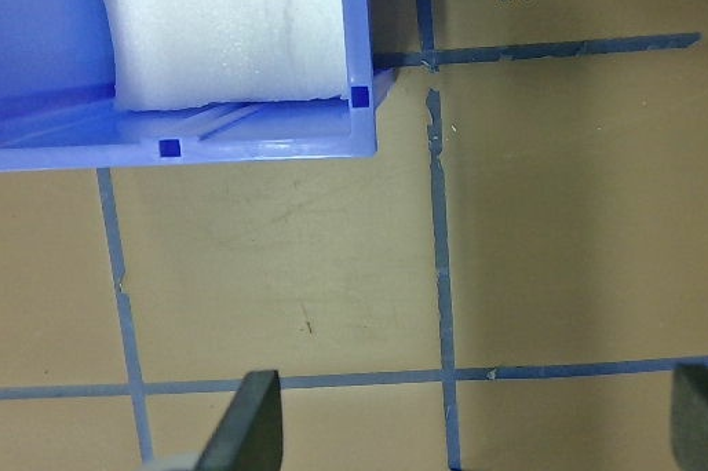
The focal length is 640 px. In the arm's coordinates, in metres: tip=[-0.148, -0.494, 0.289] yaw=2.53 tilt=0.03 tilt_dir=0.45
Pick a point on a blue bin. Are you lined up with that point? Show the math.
Blue bin: pixel (46, 55)
Spot straight below the gripper: (448, 174)
Offset right in the picture ≈ -0.225 m
Offset up in the picture ≈ 0.089 m
Picture right, in the arm's axes = (cos(yaw), sin(yaw)) = (cos(2.53), sin(2.53)) = (-0.819, 0.574)
Picture up, in the arm's axes = (-sin(yaw), cos(yaw)) = (-0.574, -0.819)
Move = offset right × picture right + offset up × picture up = -0.225 × (-0.819, 0.574) + 0.089 × (-0.574, -0.819) = (0.133, -0.202) m
Target = tip + move = (-0.148, -0.494) + (0.133, -0.202) = (-0.015, -0.696) m
Length of the move = √(0.133² + (-0.202)²) = 0.242 m
Lined up (within 0.02 m)? 0.242 ≥ 0.02, so no
